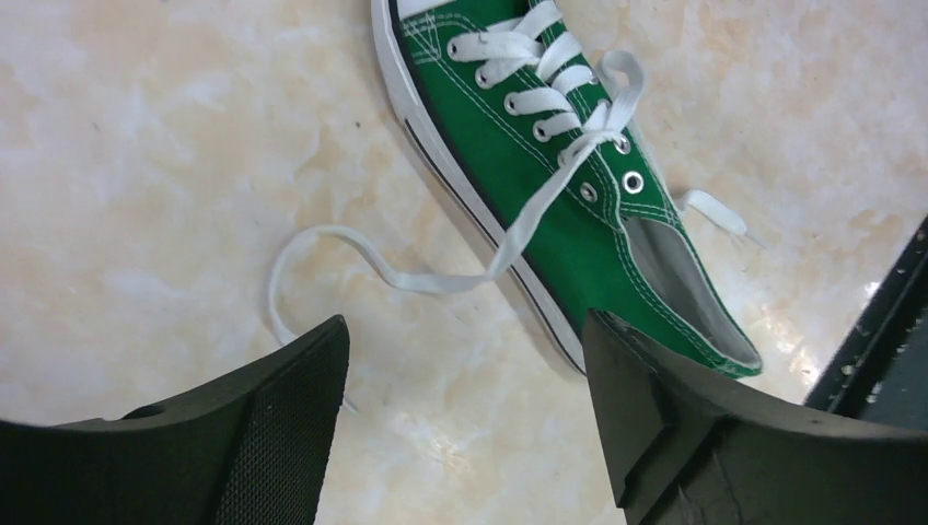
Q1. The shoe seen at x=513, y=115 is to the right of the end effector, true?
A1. yes

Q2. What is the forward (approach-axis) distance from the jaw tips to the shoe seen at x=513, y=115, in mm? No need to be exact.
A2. around 103 mm

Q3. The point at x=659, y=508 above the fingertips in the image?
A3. no

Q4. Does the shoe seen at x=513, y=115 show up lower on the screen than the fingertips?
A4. no

